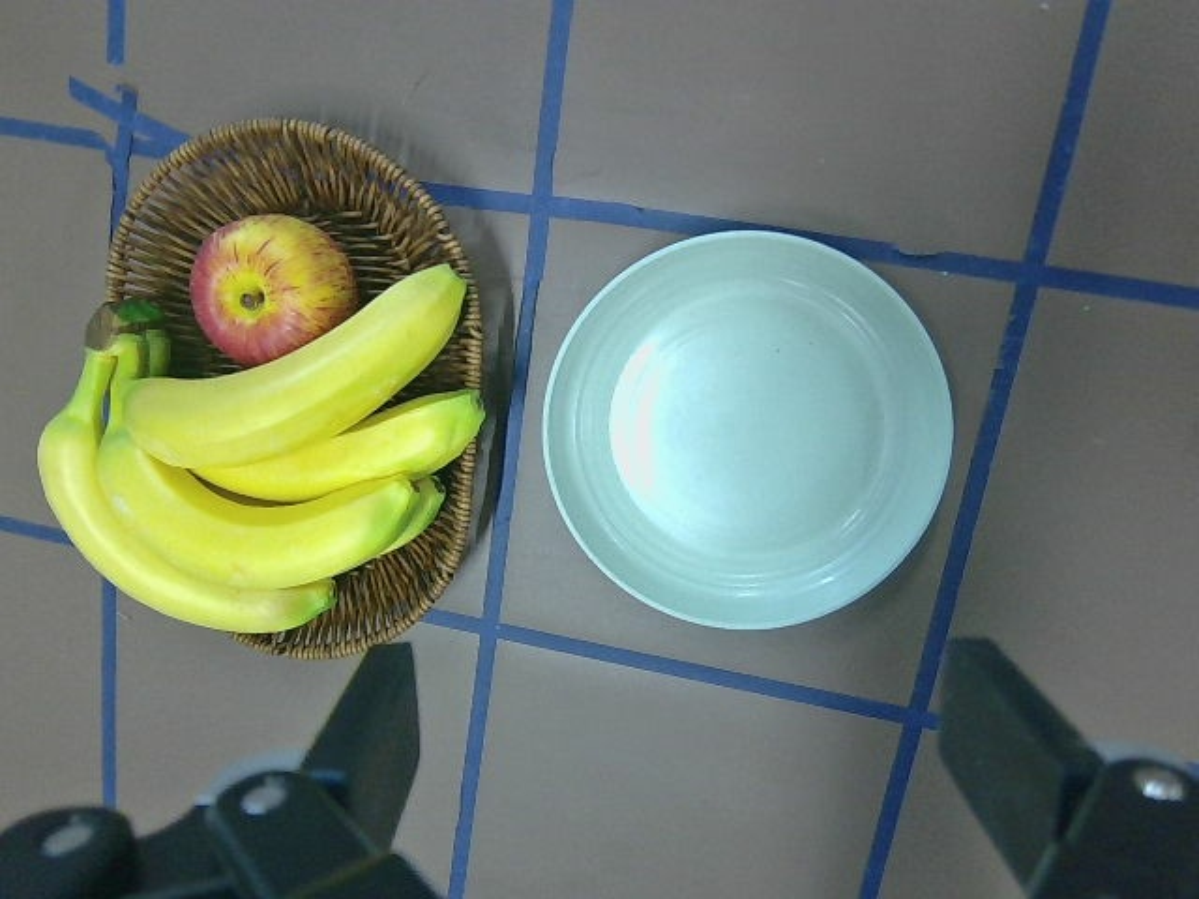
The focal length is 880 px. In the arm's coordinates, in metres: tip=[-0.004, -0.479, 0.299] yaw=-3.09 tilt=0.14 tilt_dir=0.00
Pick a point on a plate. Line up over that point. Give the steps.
Plate: pixel (746, 422)
Spot straight below the gripper: (731, 409)
Offset right in the picture ≈ 0.008 m
Offset up in the picture ≈ -0.006 m
Picture right, in the arm's axes = (cos(yaw), sin(yaw)) = (cos(-3.09), sin(-3.09)) = (-0.999, -0.052)
Picture up, in the arm's axes = (-sin(yaw), cos(yaw)) = (0.052, -0.999)
Move = offset right * picture right + offset up * picture up = 0.008 * (-0.999, -0.052) + (-0.006) * (0.052, -0.999) = (-0.008, 0.006) m
Goal = tip + move = (-0.004, -0.479) + (-0.008, 0.006) = (-0.012, -0.473) m
Length of the move = sqrt((-0.008)^2 + 0.006^2) = 0.010 m
Lined up to begin with (within 0.02 m)? 0.010 < 0.02, so yes
